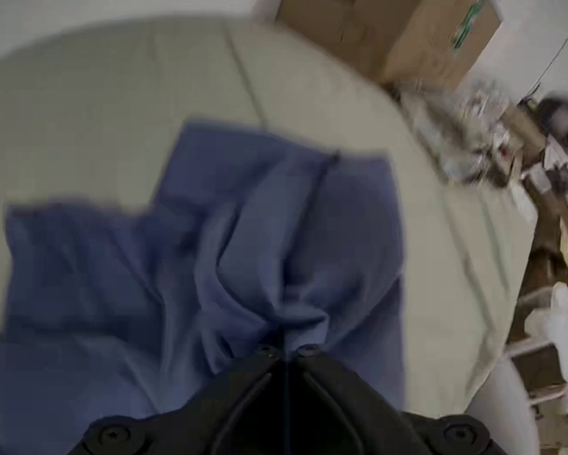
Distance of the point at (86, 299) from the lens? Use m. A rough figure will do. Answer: 0.14 m
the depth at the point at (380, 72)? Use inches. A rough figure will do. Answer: 22 in
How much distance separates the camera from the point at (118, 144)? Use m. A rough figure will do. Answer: 0.22 m
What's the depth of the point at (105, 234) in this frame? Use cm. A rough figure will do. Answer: 16 cm
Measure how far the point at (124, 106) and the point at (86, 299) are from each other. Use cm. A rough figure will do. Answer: 25 cm
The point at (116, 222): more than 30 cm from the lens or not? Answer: No
